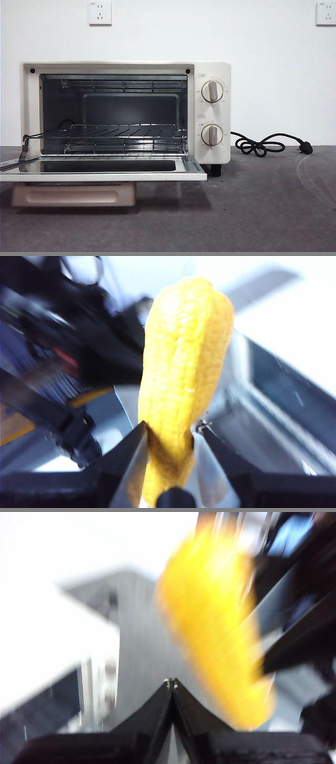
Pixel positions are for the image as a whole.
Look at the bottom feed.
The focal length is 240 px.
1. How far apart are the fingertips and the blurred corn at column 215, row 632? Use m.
Roughly 0.040 meters
